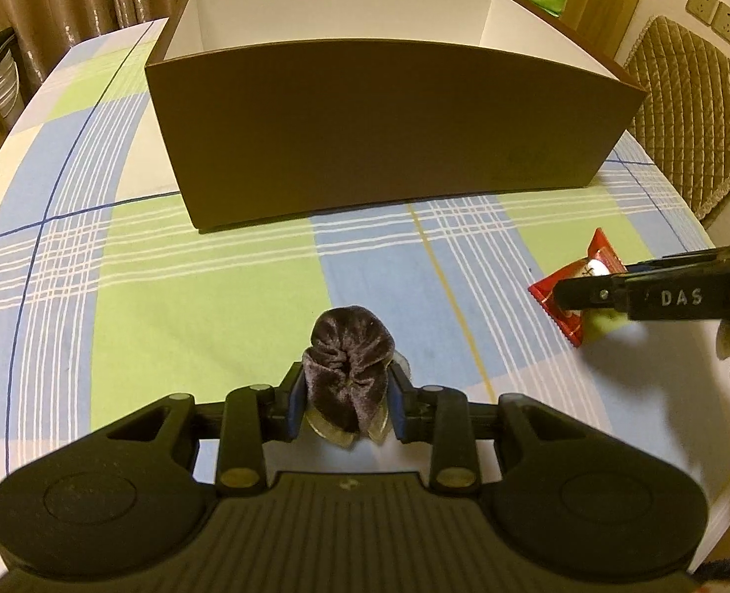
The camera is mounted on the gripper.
Depth to the brown box @ (x=385, y=129), please. I need it in metres. Format: JSON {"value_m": 0.192}
Find the real distance, not the image one, between point (x=603, y=328) and point (x=614, y=396). I need it in metres. Format: JSON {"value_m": 0.050}
What's the camera depth reading for the table @ (x=132, y=284)? I need it in metres. Format: JSON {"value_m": 0.201}
Please report the distance between the lens and the dark brown velvet scrunchie. I need it in metres. Format: JSON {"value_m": 0.152}
